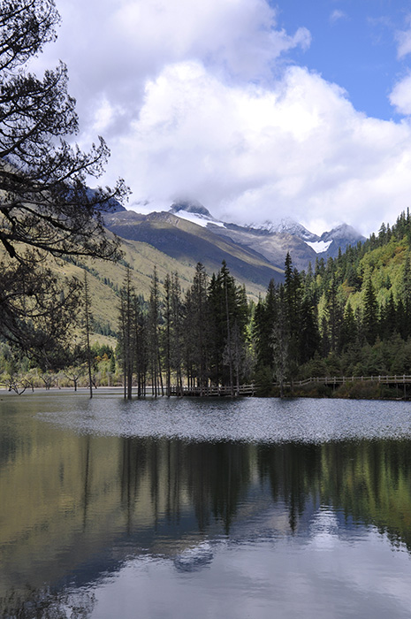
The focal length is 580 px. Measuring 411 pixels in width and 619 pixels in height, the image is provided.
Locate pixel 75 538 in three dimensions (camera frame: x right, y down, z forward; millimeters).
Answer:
(-2956, 5217, 13242)

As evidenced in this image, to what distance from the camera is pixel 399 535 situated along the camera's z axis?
43.2 feet

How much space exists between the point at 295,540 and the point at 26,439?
1014 inches

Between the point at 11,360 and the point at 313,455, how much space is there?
15.3m

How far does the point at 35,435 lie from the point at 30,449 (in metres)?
8.17

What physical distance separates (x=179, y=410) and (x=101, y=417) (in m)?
9.72

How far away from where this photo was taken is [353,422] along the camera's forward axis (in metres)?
43.6

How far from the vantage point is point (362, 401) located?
74.0 meters

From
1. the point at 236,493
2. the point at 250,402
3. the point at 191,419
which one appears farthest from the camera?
the point at 250,402

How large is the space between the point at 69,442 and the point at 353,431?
17.3 metres

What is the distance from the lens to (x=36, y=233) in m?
13.1

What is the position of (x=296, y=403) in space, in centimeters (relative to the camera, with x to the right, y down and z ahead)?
(1074, 1111, 6869)

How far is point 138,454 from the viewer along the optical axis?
91.0 ft

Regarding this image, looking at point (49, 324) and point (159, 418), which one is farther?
point (159, 418)

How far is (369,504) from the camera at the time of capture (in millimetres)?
16188

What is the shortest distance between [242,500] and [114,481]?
553cm

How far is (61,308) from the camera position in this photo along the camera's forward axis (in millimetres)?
13820

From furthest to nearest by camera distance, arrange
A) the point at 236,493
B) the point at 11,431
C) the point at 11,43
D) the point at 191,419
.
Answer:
the point at 191,419, the point at 11,431, the point at 236,493, the point at 11,43

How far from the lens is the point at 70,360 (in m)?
13.8

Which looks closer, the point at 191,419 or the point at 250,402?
the point at 191,419

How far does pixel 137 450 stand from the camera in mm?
29141

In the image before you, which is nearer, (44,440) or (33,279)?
(33,279)

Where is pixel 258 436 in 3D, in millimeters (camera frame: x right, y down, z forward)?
(3200, 7653, 35125)
